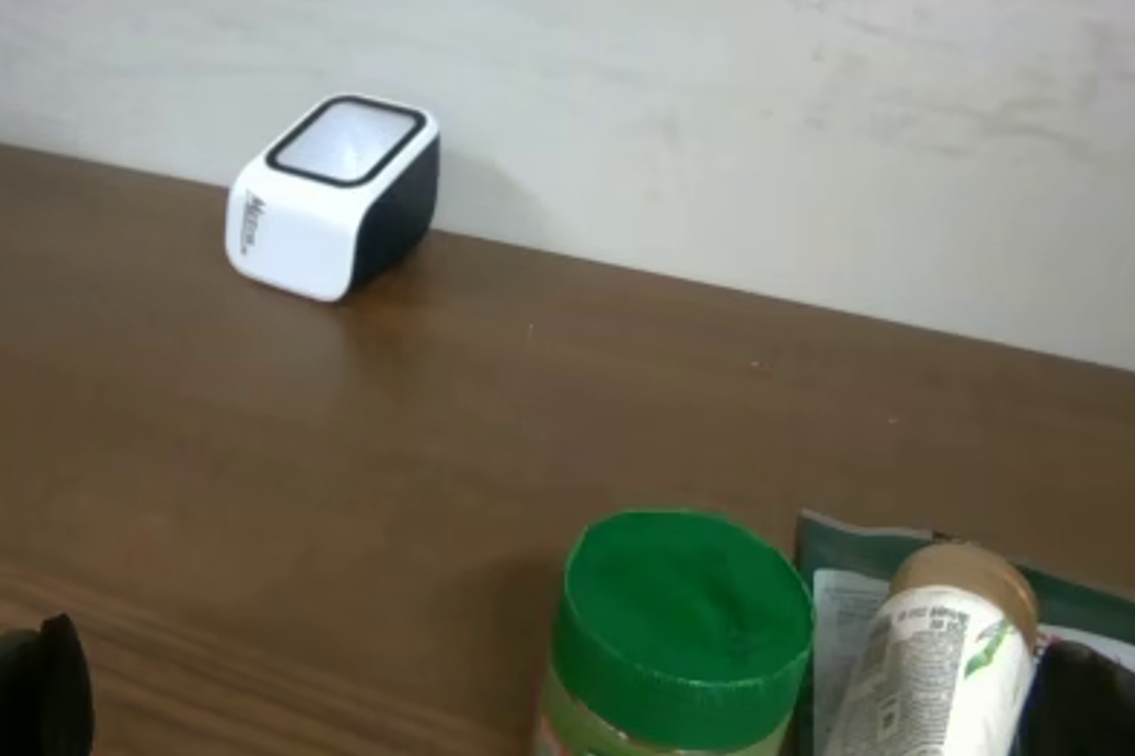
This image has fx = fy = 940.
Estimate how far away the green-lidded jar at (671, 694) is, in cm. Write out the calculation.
Actual span ≈ 5.9 cm
Opposite edges: (551, 671), (787, 717)
Span in the image = sqrt((787 - 551)^2 + (717 - 671)^2) = 240 px
Distance from the camera = focal length * actual span / span in the image = 940 * 5.9 / 240 = 23.1 cm
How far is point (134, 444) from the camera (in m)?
0.416
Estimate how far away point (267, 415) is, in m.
0.445
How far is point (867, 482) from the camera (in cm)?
44.7
